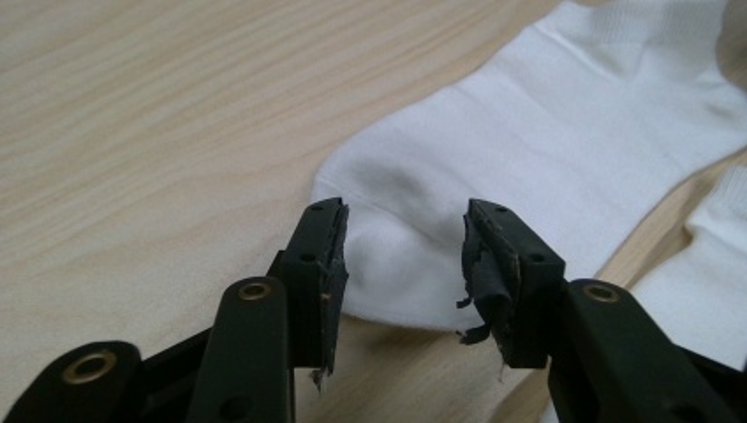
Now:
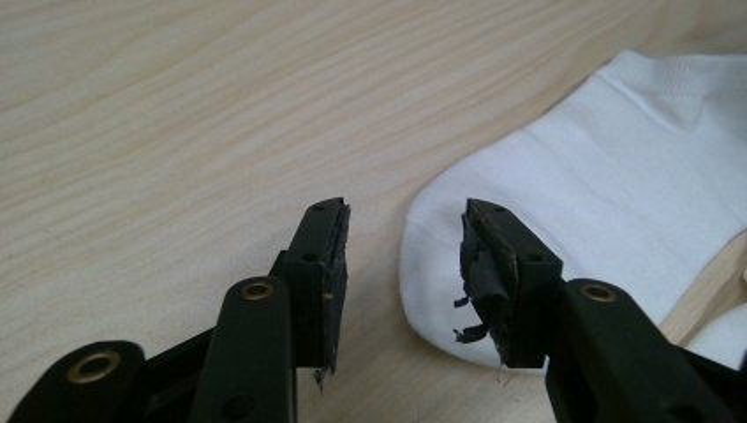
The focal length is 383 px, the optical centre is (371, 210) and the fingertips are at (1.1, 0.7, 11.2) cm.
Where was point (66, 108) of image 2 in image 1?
out of view
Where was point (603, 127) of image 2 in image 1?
[538, 80]
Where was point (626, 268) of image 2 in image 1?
[559, 221]
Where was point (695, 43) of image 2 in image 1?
out of view
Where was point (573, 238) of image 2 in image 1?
[502, 194]
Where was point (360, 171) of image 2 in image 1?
[292, 130]
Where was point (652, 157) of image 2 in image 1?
[589, 107]
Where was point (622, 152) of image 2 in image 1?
[558, 103]
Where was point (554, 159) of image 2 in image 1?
[484, 114]
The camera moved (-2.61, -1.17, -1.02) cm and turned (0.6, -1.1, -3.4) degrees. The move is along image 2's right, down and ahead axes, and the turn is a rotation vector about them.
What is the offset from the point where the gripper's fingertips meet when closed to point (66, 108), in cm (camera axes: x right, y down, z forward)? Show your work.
Match in image 1: out of view, so can't triangulate
Estimated depth ≈ 13.9 cm
Right of the camera ≈ -11.2 cm
Down from the camera ≈ -3.8 cm
From the fingertips = (right, down, depth) - fingertips = (-11.2, -3.8, 13.9) - (1.1, 0.7, 11.2) = (-12.3, -4.5, 2.7) cm
Would closing now pinch that exact spot? no
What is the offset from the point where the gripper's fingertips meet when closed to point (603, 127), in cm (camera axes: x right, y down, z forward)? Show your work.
Match in image 1: (538, 80)
Lens distortion: small
With the camera's turn undone = (538, 80) rotated by (-0.6, 1.1, 3.4) degrees = (554, 94)
Parallax in x = 554 - 603 = -49 px
Pixels from centre = 554 - 371 = 183 px
Depth = (focal length × move right - pixels from centre × move ahead) / parallax = (383 × (-2.61) - 183 × (-1.02)) / (-49) = (-999.63 - (-186.66)) / (-49) = -812.97 / (-49) = 16.6 cm
Right of the camera = (x - centre x) × depth / focal length = (603 - 371) × 16.6 / 383 = 10.1 cm
Down from the camera = (y - centre y) × depth / focal length = (127 - 210) × 16.6 / 383 = -3.6 cm
From the fingertips = (right, down, depth) - fingertips = (10.1, -3.6, 16.6) - (1.1, 0.7, 11.2) = (9.0, -4.3, 5.4) cm
Would closing now pinch that exact spot? no
